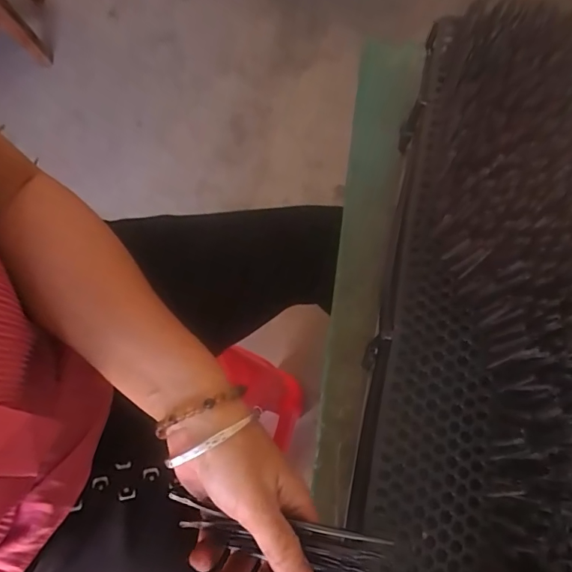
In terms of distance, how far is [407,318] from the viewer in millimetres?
303

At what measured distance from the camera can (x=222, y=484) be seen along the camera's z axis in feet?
0.764

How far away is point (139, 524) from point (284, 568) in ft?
0.628

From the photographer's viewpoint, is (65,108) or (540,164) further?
(65,108)

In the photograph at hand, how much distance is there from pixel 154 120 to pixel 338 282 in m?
1.014

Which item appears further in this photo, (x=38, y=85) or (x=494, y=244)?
(x=38, y=85)

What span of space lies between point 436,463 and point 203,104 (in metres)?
1.163

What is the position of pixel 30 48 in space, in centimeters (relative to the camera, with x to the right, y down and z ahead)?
(-69.9, -64.7, 136.0)

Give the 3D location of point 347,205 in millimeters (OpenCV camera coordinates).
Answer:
(65, -77, 436)

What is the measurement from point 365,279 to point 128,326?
8.67 inches

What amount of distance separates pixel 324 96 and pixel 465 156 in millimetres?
984

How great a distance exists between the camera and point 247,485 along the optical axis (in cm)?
23.1

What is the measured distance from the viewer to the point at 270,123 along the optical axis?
1261 millimetres

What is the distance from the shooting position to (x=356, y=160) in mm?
446

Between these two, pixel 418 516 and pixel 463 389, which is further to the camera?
pixel 463 389

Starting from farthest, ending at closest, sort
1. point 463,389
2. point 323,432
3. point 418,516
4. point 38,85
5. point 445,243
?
1. point 38,85
2. point 323,432
3. point 445,243
4. point 463,389
5. point 418,516

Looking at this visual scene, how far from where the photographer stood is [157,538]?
0.362 metres

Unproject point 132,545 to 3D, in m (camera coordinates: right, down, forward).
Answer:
(-0.131, 0.224, 0.357)

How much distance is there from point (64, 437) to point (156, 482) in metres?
0.089

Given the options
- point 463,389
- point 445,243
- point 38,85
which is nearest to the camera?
point 463,389

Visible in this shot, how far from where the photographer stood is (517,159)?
1.029 feet

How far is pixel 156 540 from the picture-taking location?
361mm

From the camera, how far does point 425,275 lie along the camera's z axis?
12.52 inches
